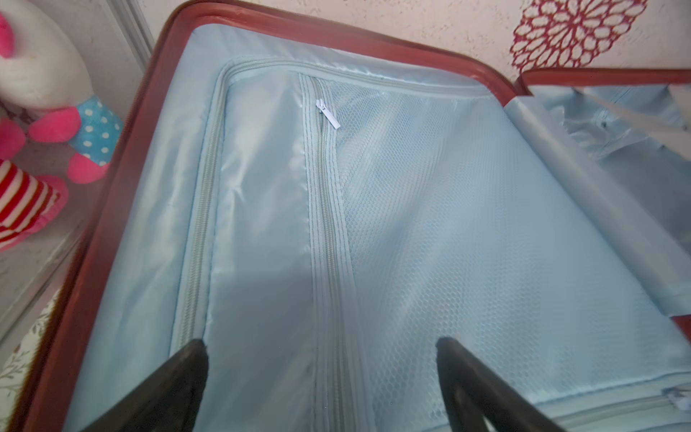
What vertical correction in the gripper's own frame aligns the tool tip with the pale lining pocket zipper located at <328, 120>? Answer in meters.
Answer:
up: 0.061 meters
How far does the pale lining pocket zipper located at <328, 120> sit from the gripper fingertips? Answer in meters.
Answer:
approx 0.175 meters
